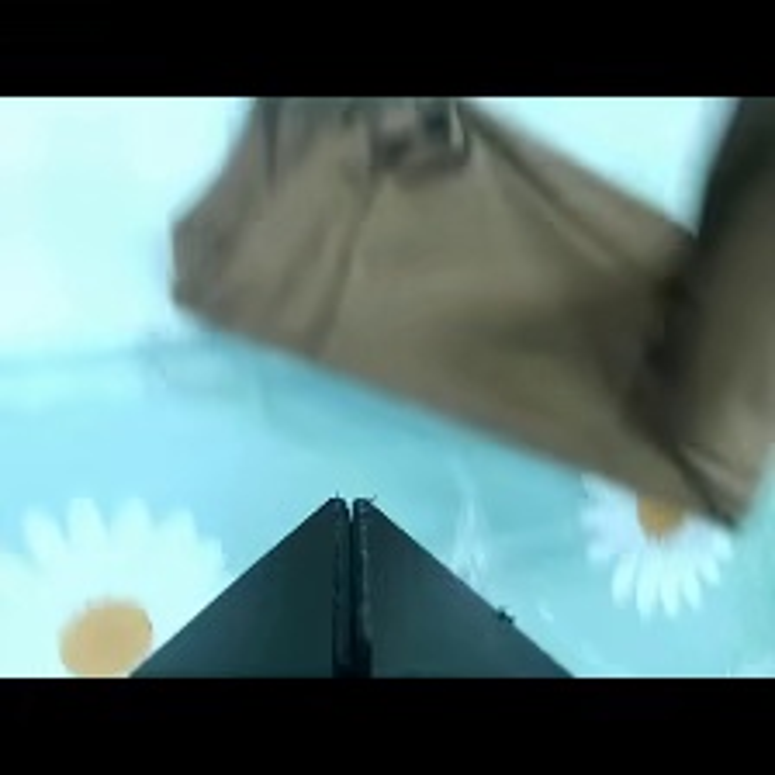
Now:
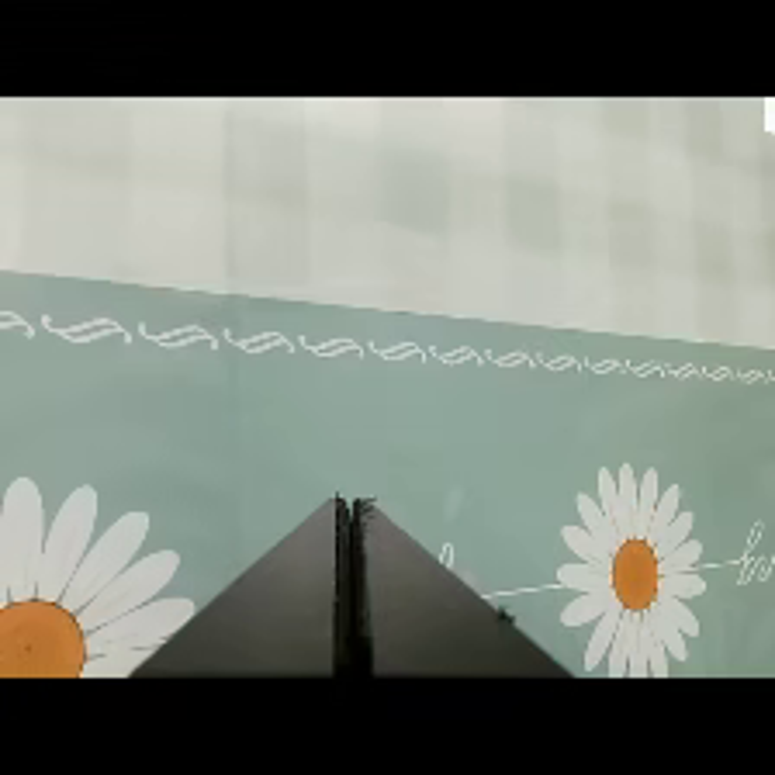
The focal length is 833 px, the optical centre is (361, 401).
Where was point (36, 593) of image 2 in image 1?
[107, 590]
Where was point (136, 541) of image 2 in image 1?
[183, 538]
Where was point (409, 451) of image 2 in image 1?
[424, 430]
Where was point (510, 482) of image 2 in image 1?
[525, 446]
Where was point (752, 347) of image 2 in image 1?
out of view
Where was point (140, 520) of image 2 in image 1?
[184, 520]
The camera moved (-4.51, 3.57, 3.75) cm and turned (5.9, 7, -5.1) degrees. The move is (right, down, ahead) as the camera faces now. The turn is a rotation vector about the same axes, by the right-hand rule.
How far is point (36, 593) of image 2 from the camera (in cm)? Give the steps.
In image 1: (107, 590)
Lens distortion: small
With the camera's turn undone = (107, 590) rotated by (-5.9, -7, 5.1) degrees = (-40, 664)
Parallax in x = -40 - 36 = -76 px
Pixels from centre = -40 - 361 = -401 px
Depth = (focal length × move right - pixels from centre × move ahead) / parallax = (833 × (-4.51) - (-401) × 3.75) / (-76) = (-3756.83 - (-1503.75)) / (-76) = -2253.08 / (-76) = 29.6 cm
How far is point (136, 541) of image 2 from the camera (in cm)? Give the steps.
In image 1: (183, 538)
Lens distortion: small
With the camera's turn undone = (183, 538) rotated by (-5.9, -7, 5.1) degrees = (52, 612)
Parallax in x = 52 - 136 = -84 px
Pixels from centre = 52 - 361 = -309 px
Depth = (focal length × move right - pixels from centre × move ahead) / parallax = (833 × (-4.51) - (-309) × 3.75) / (-84) = (-3756.83 - (-1158.75)) / (-84) = -2598.08 / (-84) = 30.9 cm
